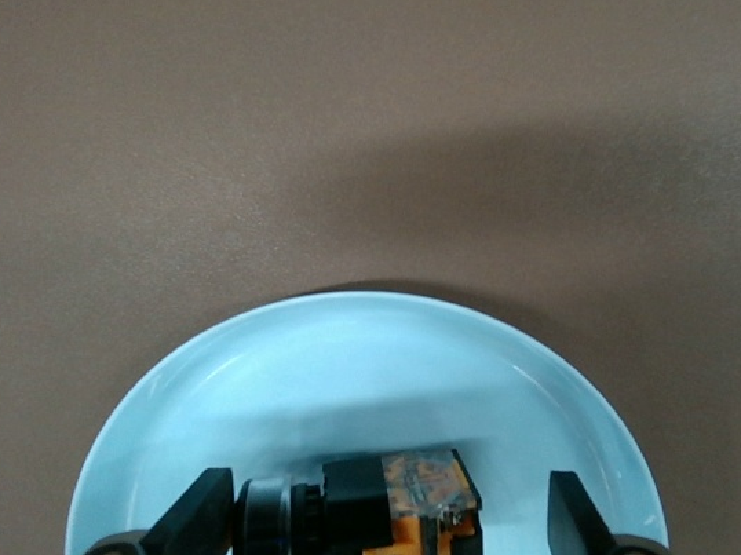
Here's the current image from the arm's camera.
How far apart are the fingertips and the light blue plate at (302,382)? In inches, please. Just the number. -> 1.8
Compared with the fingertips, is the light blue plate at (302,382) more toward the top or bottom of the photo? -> top
